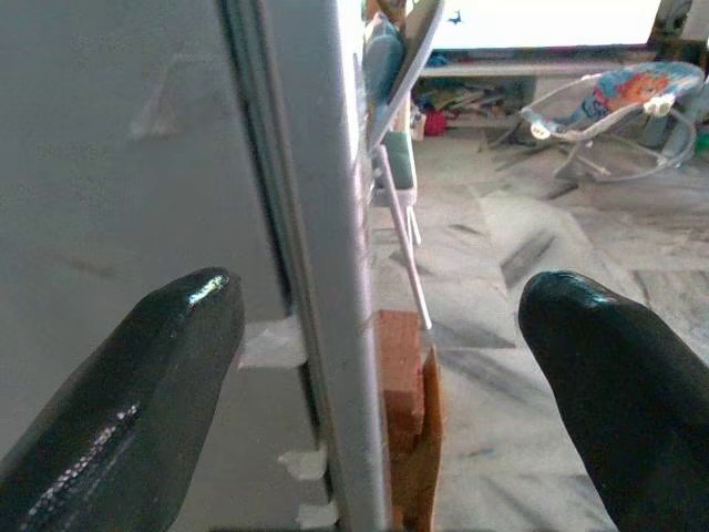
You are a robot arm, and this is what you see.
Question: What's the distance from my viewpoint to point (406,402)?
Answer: Roughly 79.2 centimeters.

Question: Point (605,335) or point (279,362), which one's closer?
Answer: Point (605,335).

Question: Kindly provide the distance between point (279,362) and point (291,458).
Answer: Roughly 10.1 centimeters.

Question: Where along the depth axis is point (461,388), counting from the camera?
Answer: Roughly 98.8 centimeters.

